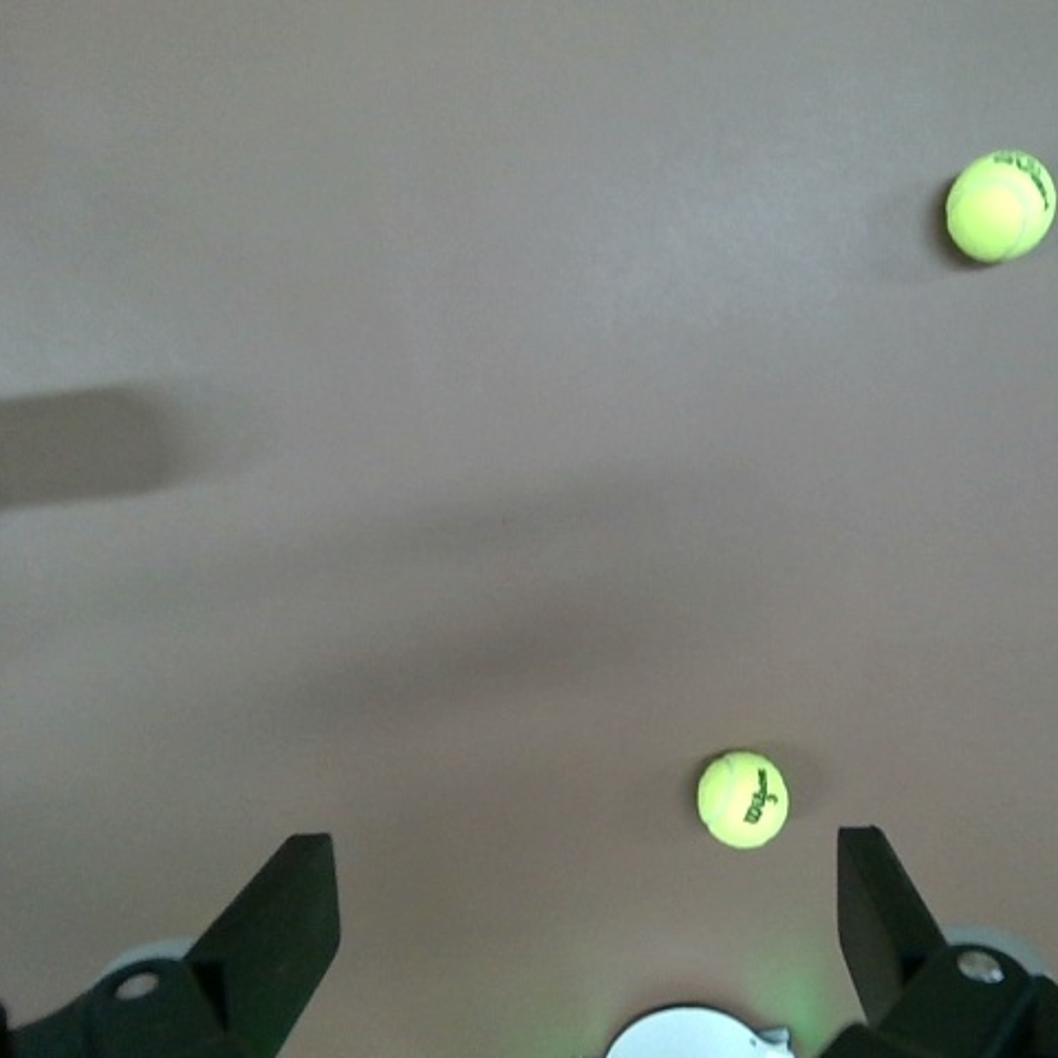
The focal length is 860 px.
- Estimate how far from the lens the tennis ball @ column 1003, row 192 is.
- around 0.529 metres
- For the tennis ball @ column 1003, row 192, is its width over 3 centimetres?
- yes
